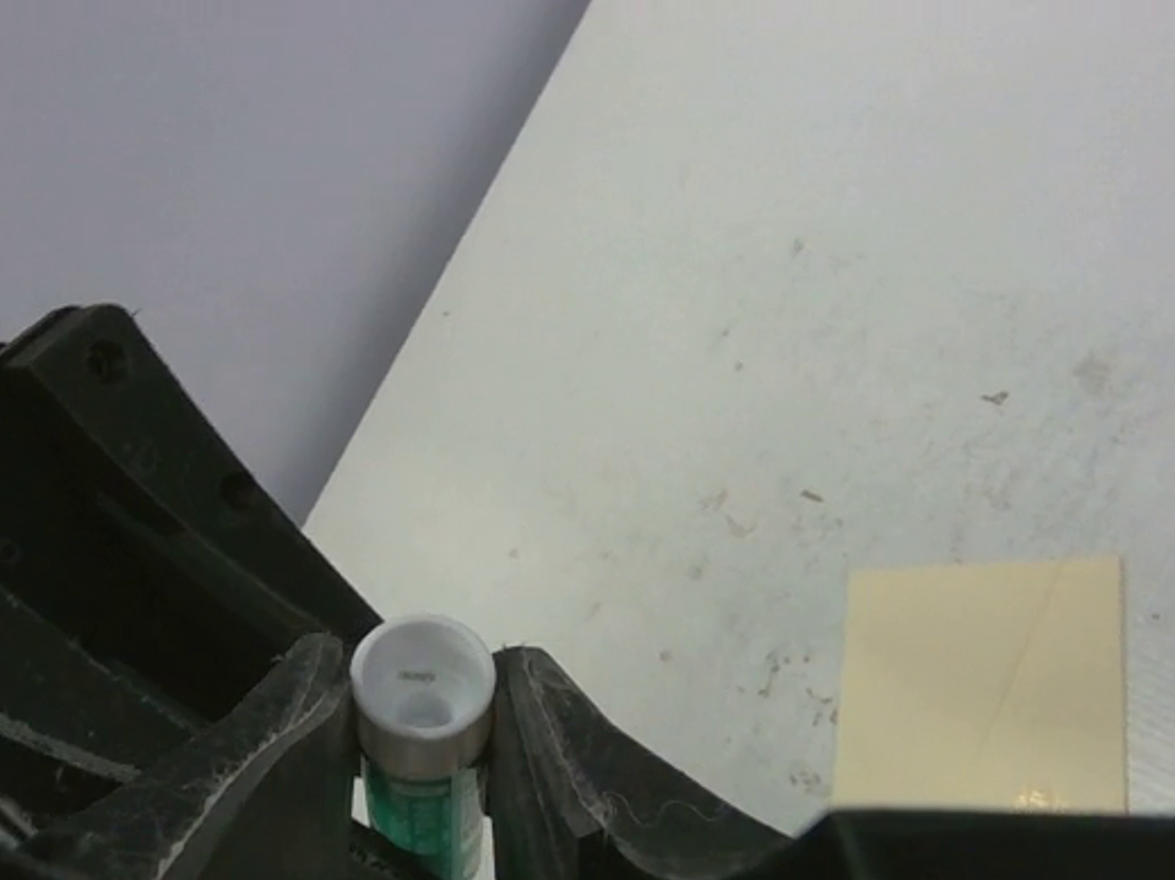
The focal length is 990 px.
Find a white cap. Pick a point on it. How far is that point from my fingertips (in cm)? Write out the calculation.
Where the fingertips would meet: at (421, 663), depth ≈ 14.9 cm
White cap: at (418, 667), depth ≈ 13.2 cm
Ahead = object depth - fingertip depth = 13.2 - 14.9 = -1.7 cm
Right of the fingertips ≈ 0.0 cm
Down from the fingertips ≈ -0.1 cm
Total distance = √(ahead² + right² + down²) = √((-1.7)² + 0.0² + (-0.1)²) = 1.7 cm
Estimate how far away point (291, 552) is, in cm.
17.9
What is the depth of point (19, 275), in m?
0.650
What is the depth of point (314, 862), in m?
0.098
